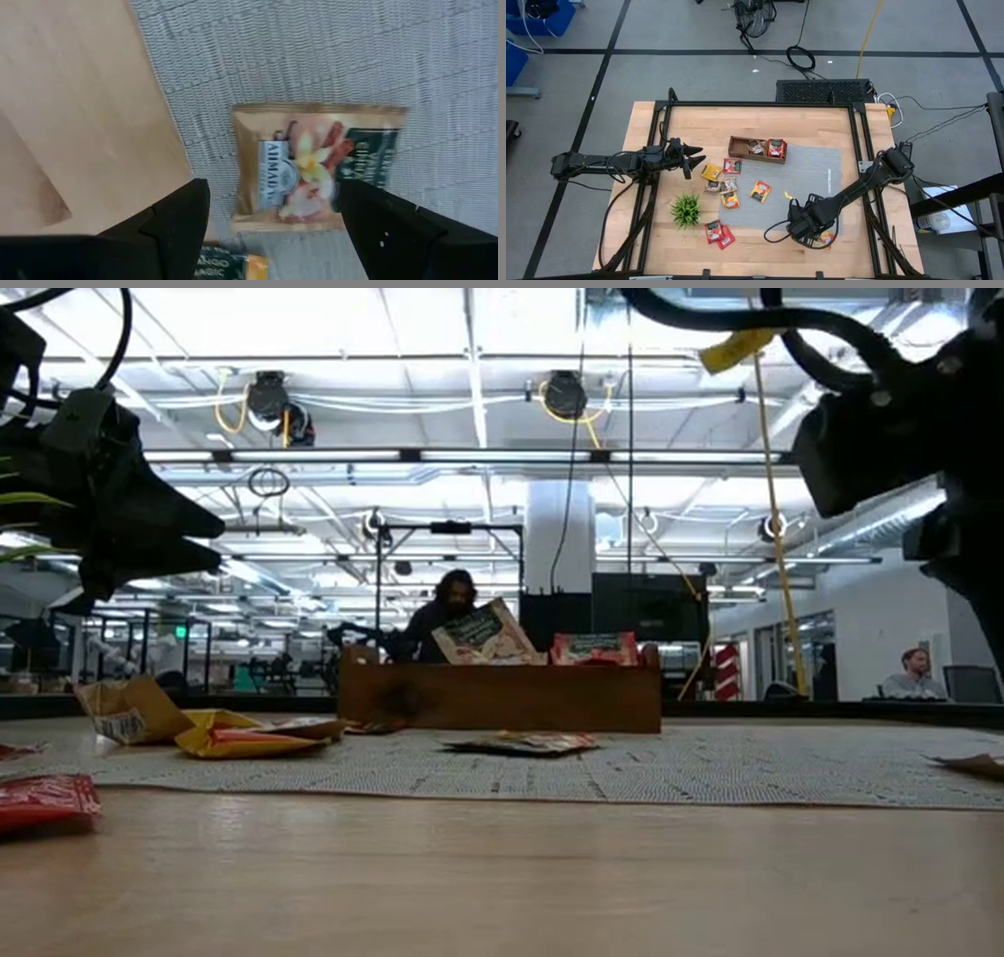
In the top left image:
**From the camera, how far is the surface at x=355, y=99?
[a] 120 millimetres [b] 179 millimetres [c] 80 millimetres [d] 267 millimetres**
[a]

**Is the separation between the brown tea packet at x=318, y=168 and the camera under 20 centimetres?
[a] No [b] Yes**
[b]

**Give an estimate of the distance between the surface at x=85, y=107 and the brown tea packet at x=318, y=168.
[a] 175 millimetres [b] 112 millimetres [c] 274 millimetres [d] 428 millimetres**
[b]

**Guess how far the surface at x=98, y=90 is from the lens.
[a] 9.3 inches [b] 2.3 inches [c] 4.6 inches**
[c]

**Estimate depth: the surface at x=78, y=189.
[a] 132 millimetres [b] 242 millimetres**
[a]

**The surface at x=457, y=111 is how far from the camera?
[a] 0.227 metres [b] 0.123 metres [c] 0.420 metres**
[b]

